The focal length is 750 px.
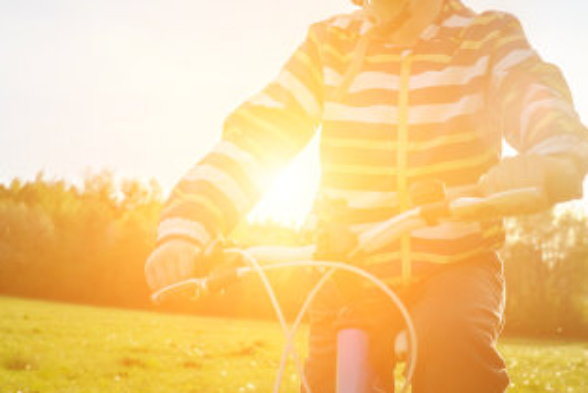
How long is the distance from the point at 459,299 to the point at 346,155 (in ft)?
2.21

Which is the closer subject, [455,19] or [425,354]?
[425,354]

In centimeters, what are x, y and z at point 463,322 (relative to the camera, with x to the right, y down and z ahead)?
(46, 34, 212)

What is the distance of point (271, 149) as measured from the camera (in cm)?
274

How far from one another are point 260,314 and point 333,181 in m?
46.5

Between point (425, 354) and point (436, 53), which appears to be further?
point (436, 53)

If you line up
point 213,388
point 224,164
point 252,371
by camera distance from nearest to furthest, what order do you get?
1. point 224,164
2. point 213,388
3. point 252,371

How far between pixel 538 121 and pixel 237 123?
3.50 feet

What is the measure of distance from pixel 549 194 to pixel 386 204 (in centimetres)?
84

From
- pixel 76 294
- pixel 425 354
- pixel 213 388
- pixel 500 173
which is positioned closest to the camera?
pixel 500 173

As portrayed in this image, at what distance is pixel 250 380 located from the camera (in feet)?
38.3

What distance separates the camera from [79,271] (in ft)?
184

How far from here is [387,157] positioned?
255 centimetres

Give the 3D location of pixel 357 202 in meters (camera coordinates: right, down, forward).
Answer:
(0.21, 0.02, 2.56)

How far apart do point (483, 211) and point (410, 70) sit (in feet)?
3.45

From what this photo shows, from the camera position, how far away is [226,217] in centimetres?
246

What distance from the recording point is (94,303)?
178ft

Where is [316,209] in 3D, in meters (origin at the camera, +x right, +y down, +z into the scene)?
(0.08, 0.04, 2.55)

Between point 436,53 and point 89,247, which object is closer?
point 436,53

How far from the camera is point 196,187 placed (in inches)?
95.9

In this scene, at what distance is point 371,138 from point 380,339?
774 mm

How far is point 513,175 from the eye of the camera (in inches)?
68.8

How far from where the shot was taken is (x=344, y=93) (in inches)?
106
